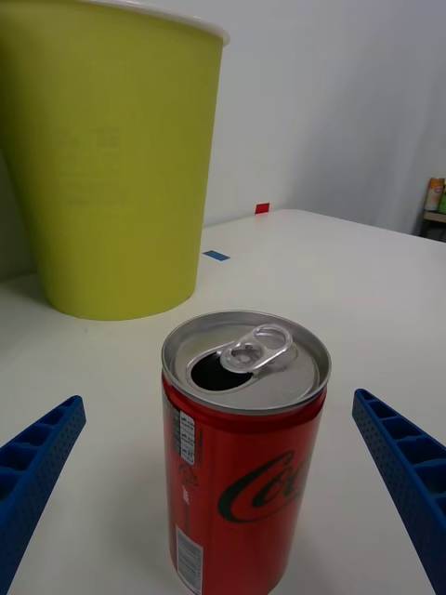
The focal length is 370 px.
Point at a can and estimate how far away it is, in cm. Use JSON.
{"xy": [244, 456], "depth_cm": 9.9}
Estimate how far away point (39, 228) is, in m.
0.302
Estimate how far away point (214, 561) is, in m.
0.124
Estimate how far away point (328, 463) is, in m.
0.199
